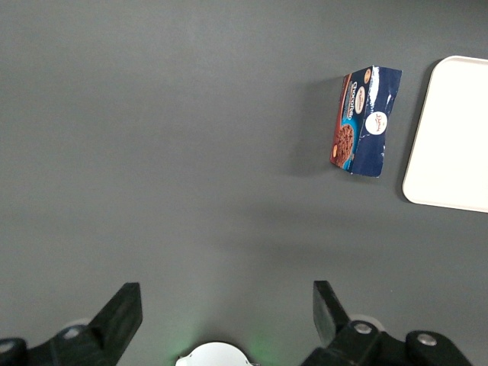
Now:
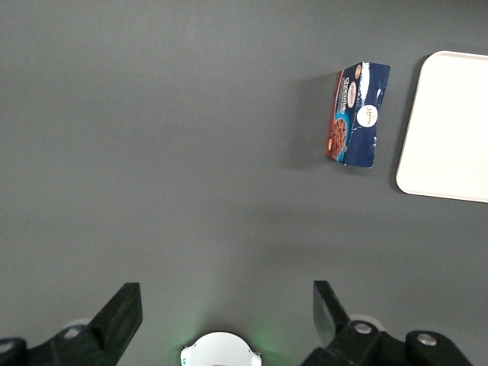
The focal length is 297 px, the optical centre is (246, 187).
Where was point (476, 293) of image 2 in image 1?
out of view
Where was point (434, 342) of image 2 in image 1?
on the gripper
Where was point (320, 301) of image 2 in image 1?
on the gripper
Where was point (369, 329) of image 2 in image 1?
on the gripper
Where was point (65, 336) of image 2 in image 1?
on the gripper
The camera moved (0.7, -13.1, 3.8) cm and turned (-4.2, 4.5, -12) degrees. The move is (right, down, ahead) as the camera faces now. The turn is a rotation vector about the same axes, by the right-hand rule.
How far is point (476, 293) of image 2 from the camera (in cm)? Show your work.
In image 1: out of view, so can't triangulate
Estimated depth ~ 64.0 cm
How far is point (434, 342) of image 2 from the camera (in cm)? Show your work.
In image 1: it moves with the camera, so can't triangulate
Estimated depth ~ 9.2 cm
